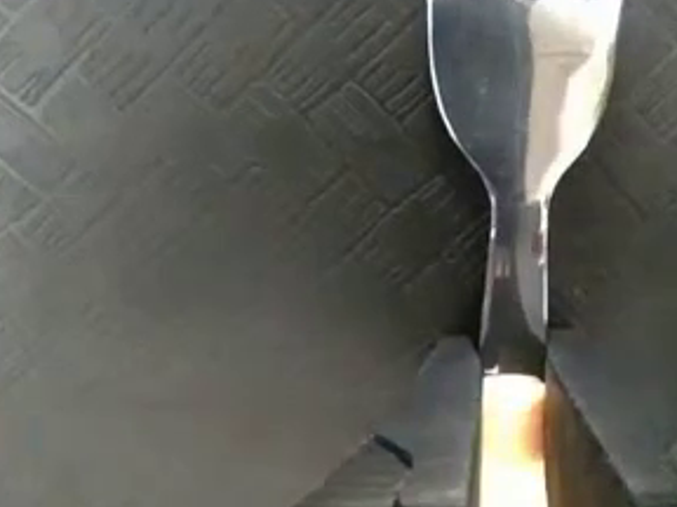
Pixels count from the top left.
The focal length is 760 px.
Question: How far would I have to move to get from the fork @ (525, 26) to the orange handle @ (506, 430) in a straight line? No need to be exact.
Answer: 2 in.

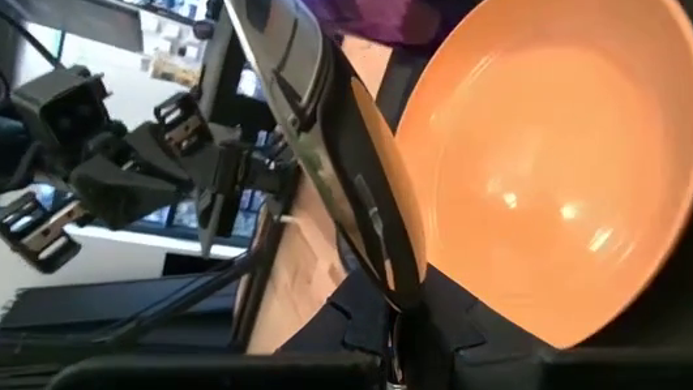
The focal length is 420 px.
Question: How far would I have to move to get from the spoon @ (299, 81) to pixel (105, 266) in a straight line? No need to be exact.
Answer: 155 in.

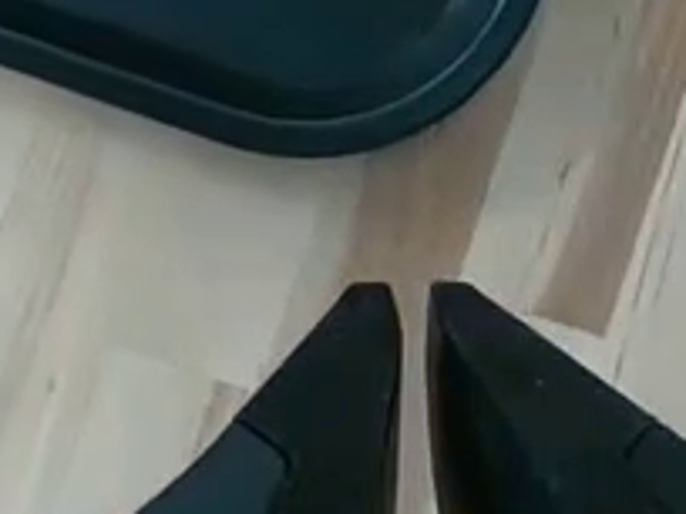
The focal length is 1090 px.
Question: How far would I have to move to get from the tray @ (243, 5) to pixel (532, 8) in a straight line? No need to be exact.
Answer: 3 in.

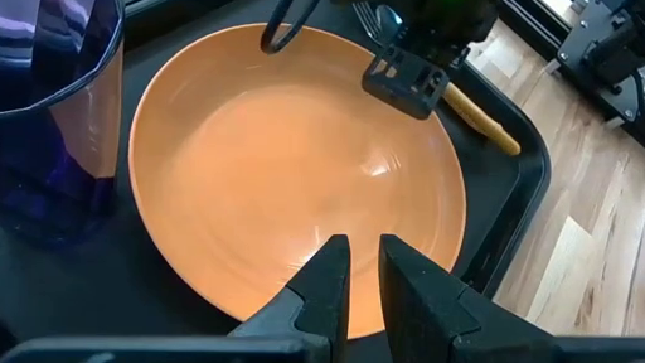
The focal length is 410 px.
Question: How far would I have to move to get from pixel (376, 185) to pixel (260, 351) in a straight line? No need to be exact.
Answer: 12 in.

